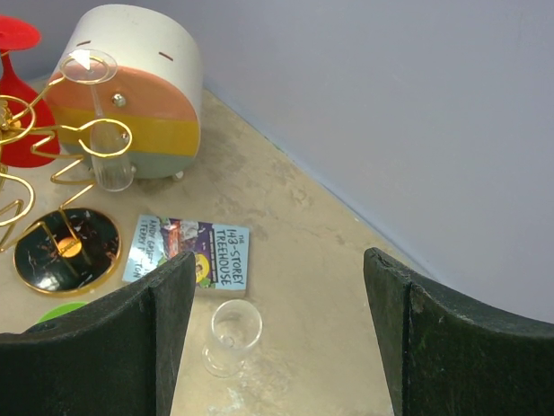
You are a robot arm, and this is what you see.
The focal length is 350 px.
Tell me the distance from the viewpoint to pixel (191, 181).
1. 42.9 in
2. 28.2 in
2. 28.2 in

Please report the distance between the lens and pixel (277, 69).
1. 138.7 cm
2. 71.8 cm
2. 71.8 cm

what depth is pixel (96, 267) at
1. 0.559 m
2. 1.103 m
1. 0.559 m

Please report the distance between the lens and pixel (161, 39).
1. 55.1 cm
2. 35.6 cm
1. 55.1 cm

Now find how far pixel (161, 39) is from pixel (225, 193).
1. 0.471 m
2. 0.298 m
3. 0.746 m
2. 0.298 m

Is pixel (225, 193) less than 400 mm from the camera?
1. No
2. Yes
1. No

